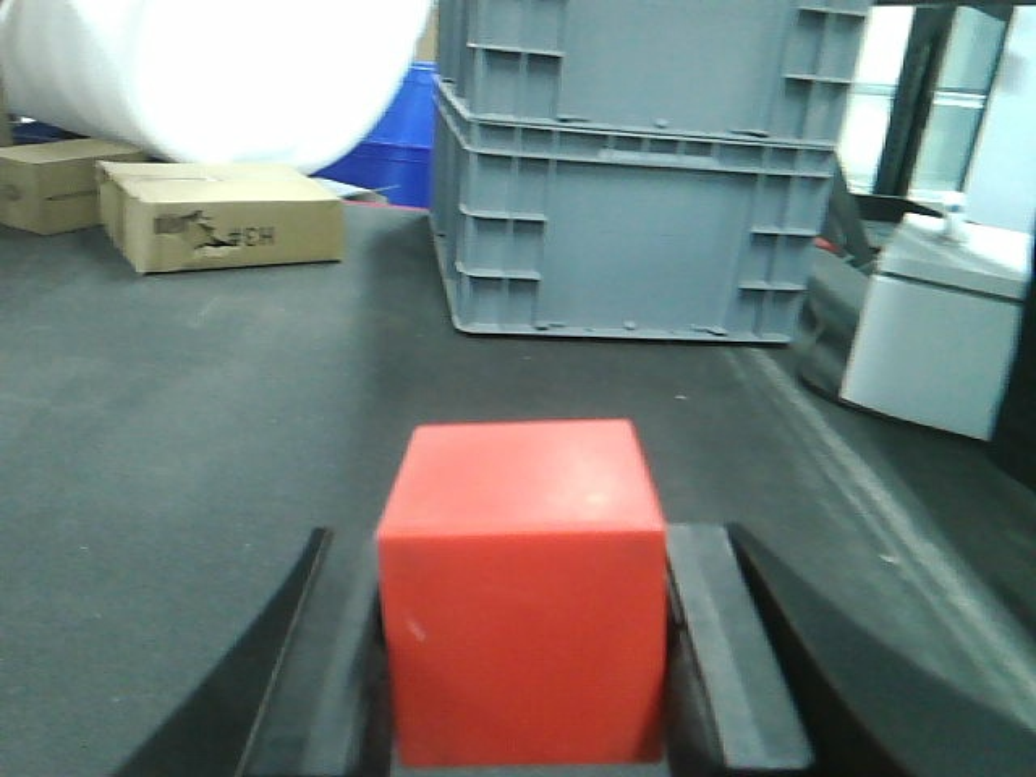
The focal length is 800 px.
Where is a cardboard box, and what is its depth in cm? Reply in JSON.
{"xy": [227, 217], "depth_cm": 97.9}
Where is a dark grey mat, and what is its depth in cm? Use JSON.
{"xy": [195, 421], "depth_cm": 64.8}
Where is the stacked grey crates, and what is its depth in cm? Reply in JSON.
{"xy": [630, 178], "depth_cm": 82.5}
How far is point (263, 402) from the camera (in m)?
0.689
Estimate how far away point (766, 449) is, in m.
0.694
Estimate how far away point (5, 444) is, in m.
0.587
